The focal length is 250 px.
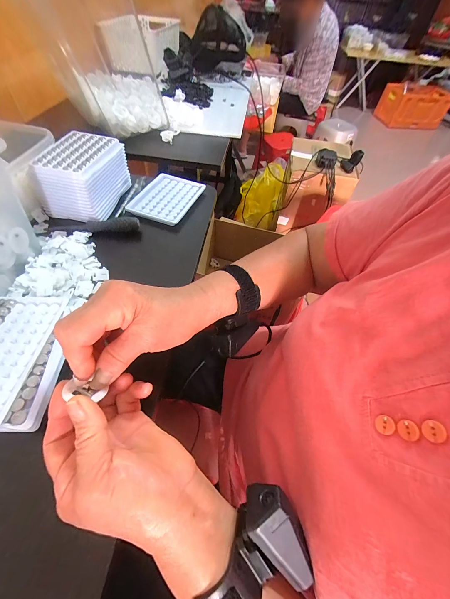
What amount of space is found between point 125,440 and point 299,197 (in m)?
1.228

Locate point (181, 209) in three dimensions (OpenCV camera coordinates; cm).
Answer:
(-7.7, -15.9, 43.7)

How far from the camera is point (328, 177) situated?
43.50 inches

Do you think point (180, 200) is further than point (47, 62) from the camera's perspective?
No

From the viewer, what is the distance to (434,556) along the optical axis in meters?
0.130

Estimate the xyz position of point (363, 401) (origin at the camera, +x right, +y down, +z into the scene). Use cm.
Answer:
(10.6, 7.7, 18.7)

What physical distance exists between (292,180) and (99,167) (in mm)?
1002

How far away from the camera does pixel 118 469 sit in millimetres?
168

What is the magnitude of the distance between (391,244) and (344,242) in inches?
2.05

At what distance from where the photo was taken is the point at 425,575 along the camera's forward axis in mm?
129

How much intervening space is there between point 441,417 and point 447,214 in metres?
0.140

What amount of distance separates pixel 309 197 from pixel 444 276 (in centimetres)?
114.4

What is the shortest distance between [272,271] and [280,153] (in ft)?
6.023

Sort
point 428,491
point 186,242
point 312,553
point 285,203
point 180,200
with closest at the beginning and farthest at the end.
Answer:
1. point 428,491
2. point 312,553
3. point 180,200
4. point 186,242
5. point 285,203

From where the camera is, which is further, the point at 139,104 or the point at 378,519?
the point at 139,104

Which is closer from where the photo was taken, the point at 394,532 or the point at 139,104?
the point at 394,532

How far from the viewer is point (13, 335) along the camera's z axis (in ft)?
0.849

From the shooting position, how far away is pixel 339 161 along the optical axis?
1.161 m

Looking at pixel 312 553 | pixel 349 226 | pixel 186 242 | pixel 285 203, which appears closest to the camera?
pixel 312 553

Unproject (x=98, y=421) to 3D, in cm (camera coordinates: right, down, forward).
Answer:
(-9.3, 9.1, 18.2)

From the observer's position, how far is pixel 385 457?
16.3 cm

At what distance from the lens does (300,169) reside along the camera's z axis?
1139mm

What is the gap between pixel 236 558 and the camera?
0.564 feet
